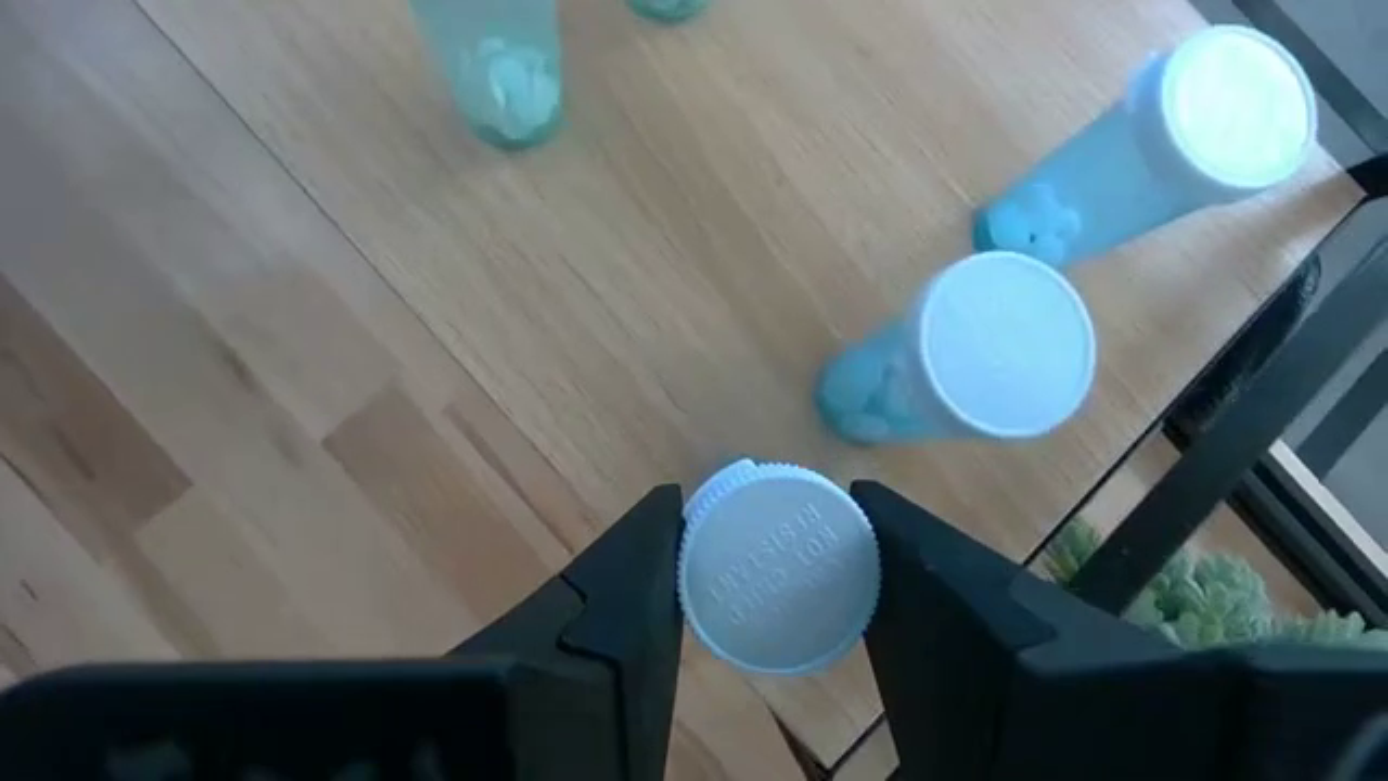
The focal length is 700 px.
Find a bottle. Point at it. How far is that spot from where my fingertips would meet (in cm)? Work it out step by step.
Where the fingertips would meet: at (776, 510), depth ≈ 10.9 cm
Bottle: at (777, 569), depth ≈ 8.8 cm
Forward = object depth − fingertip depth = 8.8 − 10.9 = -2.1 cm
Right of the fingertips ≈ -0.2 cm
Down from the fingertips ≈ 0.4 cm
Straight-line distance = √(forward² + right² + down²) = √((-2.1)² + (-0.2)² + 0.4²) = 2.1 cm
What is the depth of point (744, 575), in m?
0.089
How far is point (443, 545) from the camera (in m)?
0.281
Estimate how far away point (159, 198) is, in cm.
28.3
